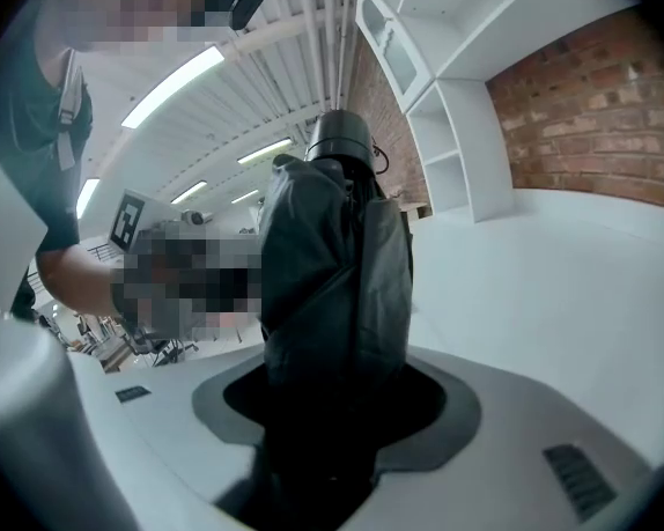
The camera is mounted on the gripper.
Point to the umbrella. (334,260)
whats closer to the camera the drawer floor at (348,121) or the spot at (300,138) drawer floor not found
